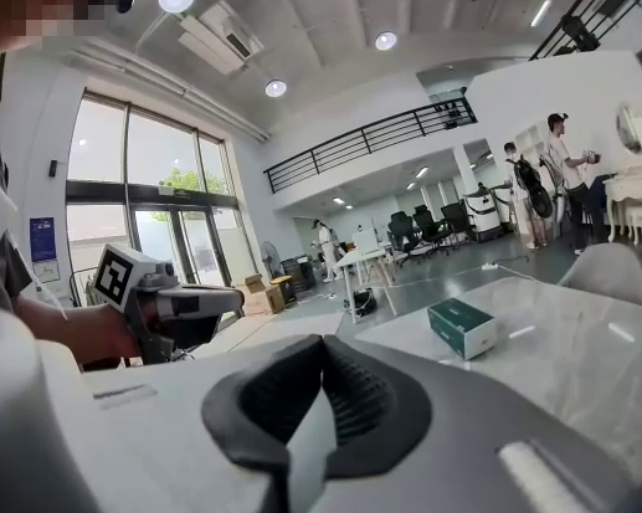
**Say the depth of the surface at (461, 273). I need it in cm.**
roughly 250.0 cm

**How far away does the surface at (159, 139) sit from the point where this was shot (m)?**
roughly 2.641 m

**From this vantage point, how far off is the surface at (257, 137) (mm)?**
roughly 5038 mm

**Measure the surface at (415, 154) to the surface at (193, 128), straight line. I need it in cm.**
roughly 556.1 cm

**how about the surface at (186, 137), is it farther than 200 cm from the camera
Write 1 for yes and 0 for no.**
1

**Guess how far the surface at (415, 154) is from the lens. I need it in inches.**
roughly 160.0 in

